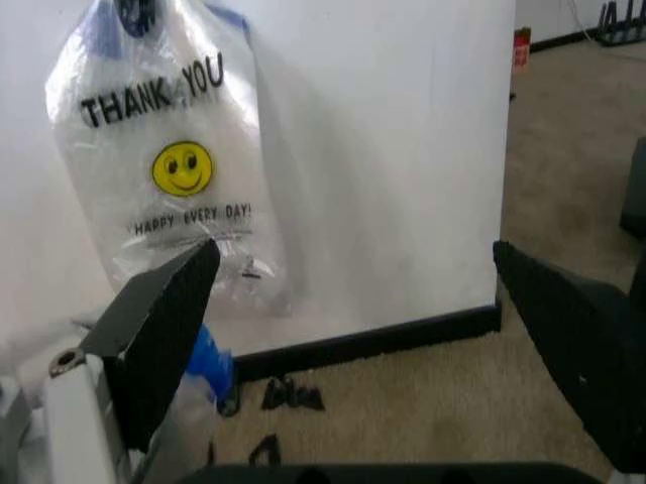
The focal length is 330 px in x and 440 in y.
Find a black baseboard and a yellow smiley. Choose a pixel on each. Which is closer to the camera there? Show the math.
Black baseboard: pixel (471, 323), depth ≈ 65.1 cm
Yellow smiley: pixel (183, 168), depth ≈ 47.7 cm
Comparison: 47.7 < 65.1
Closer: yellow smiley
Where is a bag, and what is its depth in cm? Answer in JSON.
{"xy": [151, 86], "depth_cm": 44.3}
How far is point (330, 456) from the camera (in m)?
0.551
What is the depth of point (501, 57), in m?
0.482
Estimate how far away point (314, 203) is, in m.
0.556
